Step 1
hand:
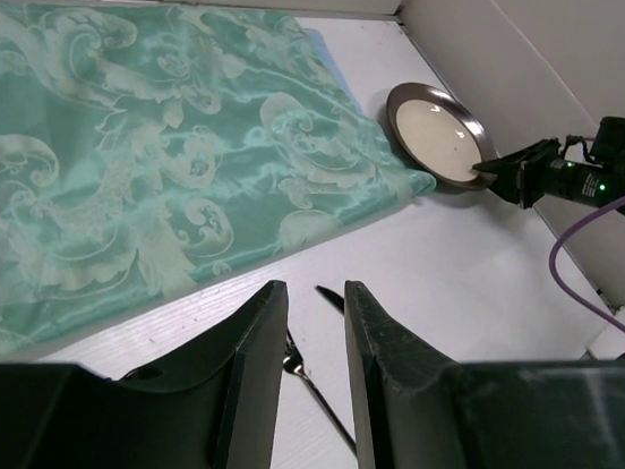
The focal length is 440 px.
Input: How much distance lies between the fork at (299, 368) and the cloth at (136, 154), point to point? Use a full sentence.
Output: distance from the fork at (299, 368) to the cloth at (136, 154) is roughly 0.278 metres
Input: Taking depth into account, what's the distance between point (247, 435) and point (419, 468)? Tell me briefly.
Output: Going straight from point (247, 435) to point (419, 468) covers 0.046 metres.
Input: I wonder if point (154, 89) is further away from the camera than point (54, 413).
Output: yes
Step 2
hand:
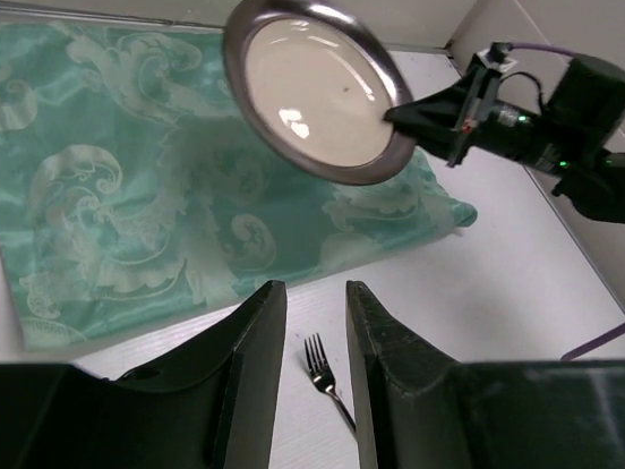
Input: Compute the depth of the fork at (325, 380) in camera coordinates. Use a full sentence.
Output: From the lens, the fork at (325, 380) is about 0.444 metres away.
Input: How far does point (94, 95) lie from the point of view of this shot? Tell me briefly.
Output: Point (94, 95) appears at a camera distance of 0.491 metres.
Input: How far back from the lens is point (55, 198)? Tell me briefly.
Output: The camera is separated from point (55, 198) by 0.420 metres.
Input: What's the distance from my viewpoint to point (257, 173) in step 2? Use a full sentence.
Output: Point (257, 173) in step 2 has a depth from the camera of 0.528 metres.
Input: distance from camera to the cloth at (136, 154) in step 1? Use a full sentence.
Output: Looking through the camera, the cloth at (136, 154) in step 1 is about 0.473 metres away.
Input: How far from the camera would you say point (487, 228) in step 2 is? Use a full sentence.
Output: As far as I can tell, point (487, 228) in step 2 is 0.678 metres from the camera.
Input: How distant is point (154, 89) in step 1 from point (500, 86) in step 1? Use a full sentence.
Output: The 3D distance between point (500, 86) in step 1 and point (154, 89) in step 1 comes to 0.635 metres.
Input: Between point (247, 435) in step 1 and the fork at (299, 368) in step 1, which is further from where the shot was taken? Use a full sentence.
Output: Comparing how far the fork at (299, 368) in step 1 and point (247, 435) in step 1 are from the camera, the farther is the fork at (299, 368) in step 1.
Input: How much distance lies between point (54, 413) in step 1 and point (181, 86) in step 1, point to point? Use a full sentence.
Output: The estimated distance from point (181, 86) in step 1 to point (54, 413) in step 1 is 0.558 metres.
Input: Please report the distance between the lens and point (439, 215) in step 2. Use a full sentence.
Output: Point (439, 215) in step 2 appears at a camera distance of 0.593 metres.
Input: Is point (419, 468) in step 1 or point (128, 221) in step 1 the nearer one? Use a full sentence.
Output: Point (419, 468) in step 1 and point (128, 221) in step 1 differ in depth, and the closer of them is point (419, 468) in step 1.
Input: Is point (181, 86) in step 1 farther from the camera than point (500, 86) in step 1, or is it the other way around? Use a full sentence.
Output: Seen from the camera, of point (181, 86) in step 1 and point (500, 86) in step 1 the further one is point (500, 86) in step 1.
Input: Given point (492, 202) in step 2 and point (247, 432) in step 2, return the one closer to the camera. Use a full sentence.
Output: Of point (492, 202) in step 2 and point (247, 432) in step 2, the camera is closer to point (247, 432) in step 2.
